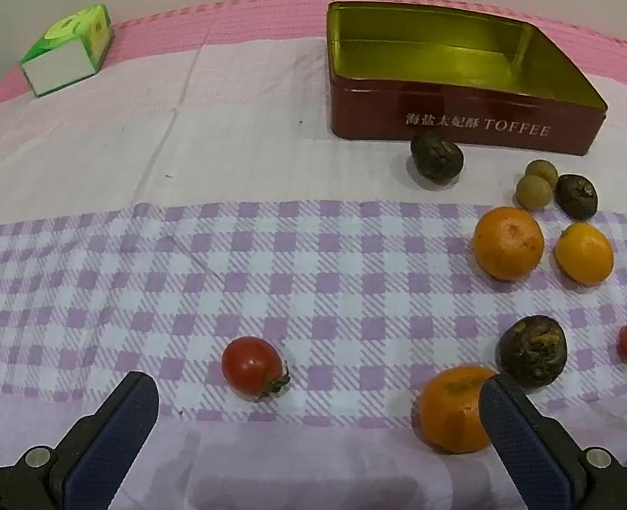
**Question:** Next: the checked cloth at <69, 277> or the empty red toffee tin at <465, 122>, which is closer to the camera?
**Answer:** The checked cloth.

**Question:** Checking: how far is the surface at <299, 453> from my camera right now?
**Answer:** 0.157 m.

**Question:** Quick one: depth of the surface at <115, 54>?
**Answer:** 0.409 m.

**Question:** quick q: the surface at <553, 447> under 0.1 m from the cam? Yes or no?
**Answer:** Yes.

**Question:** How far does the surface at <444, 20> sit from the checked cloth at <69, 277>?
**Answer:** 0.422 m.

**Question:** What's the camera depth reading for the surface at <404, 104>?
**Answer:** 0.245 m.

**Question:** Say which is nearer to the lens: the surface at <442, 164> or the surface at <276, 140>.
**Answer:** The surface at <442, 164>.

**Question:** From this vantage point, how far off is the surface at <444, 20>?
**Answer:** 0.338 m.

